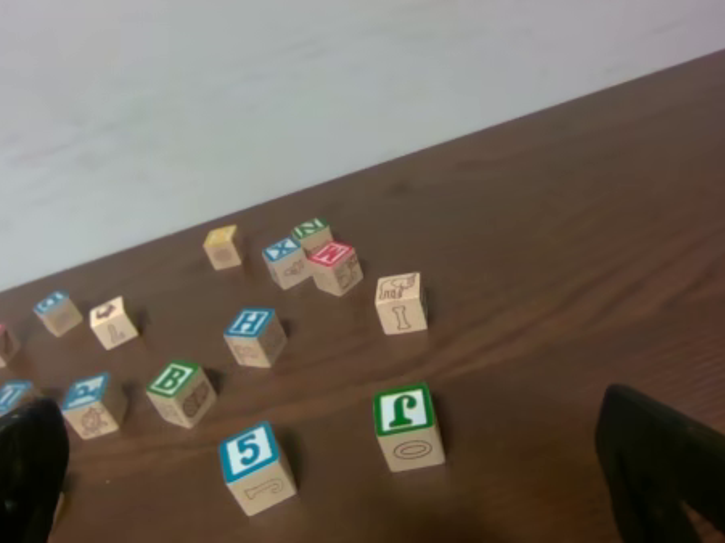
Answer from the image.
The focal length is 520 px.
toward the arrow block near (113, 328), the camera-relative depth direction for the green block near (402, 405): farther
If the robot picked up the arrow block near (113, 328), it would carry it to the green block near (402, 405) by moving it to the right in the frame.
